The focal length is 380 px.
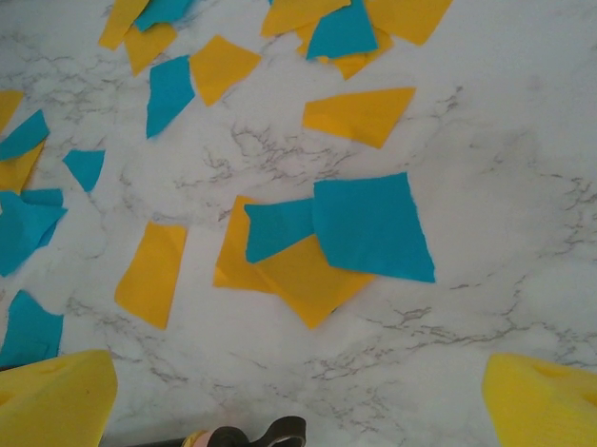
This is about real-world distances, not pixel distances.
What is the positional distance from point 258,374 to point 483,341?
0.119 meters

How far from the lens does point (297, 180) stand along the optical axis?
233 millimetres

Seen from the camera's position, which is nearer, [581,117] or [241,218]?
[581,117]

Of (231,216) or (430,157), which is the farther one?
(231,216)

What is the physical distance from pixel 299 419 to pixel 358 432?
0.031m

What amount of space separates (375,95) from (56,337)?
0.284m

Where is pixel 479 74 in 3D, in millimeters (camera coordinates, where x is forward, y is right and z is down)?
(206, 100, -82)

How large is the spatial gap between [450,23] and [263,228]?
0.542 feet

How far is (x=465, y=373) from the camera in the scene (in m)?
0.175

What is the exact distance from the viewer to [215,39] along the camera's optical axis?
0.289 metres

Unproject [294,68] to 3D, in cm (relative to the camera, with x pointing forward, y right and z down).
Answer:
(25.4, -0.3, -10.6)

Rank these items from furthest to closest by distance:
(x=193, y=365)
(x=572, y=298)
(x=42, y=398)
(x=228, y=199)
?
1. (x=228, y=199)
2. (x=193, y=365)
3. (x=572, y=298)
4. (x=42, y=398)

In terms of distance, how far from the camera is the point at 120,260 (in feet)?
0.890

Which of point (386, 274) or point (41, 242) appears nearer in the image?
point (386, 274)

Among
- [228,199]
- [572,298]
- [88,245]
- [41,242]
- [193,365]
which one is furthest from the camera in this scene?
[41,242]

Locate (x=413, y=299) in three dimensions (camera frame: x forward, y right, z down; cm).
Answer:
(19.1, 5.9, 3.9)

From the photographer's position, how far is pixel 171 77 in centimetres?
29.7

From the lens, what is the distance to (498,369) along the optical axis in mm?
87

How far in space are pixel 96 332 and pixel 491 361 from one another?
26.1 centimetres

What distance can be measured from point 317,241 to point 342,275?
0.081ft

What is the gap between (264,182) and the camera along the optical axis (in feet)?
0.792

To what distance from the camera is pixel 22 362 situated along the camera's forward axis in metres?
0.283

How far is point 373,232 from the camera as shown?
0.675 feet
